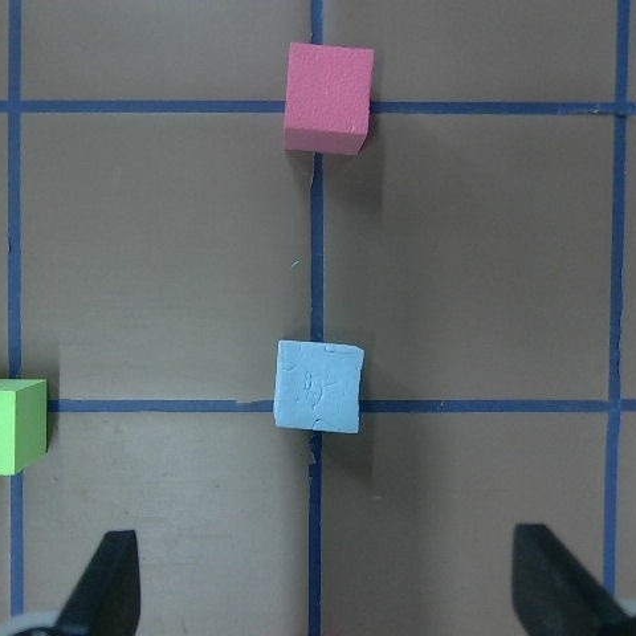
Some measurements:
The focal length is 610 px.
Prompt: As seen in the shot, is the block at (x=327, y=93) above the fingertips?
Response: yes

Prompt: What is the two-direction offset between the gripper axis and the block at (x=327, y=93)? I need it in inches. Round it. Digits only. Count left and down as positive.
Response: [-1, -7]

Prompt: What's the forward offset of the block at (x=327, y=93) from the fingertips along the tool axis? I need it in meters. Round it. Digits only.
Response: 0.29

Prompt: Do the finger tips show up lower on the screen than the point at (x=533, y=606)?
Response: no

